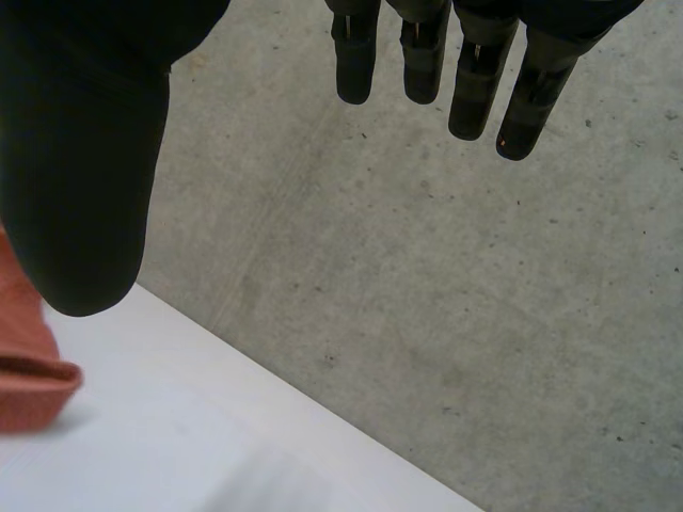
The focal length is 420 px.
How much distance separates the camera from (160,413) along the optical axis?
484 mm

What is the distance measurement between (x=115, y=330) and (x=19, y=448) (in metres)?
0.253

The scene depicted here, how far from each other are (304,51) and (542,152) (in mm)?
416

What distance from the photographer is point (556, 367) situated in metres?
0.636

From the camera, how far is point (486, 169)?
0.651 meters

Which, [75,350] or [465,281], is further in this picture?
[465,281]

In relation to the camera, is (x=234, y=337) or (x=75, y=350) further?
(x=234, y=337)

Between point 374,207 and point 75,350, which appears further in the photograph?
point 374,207

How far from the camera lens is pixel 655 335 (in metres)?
0.609

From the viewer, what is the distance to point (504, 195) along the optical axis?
0.646 metres

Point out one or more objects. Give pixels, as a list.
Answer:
- orange cloth [27,363]

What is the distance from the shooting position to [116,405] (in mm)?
459

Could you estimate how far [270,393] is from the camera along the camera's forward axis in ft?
2.159

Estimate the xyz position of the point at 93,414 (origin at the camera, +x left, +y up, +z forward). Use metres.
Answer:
(0.253, -0.168, 0.431)

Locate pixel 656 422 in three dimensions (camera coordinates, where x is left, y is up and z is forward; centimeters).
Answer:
(-46.8, -25.0, 61.1)

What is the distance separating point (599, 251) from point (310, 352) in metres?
0.478

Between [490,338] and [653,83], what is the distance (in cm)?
44.1

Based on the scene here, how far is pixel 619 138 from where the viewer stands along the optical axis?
0.613 meters
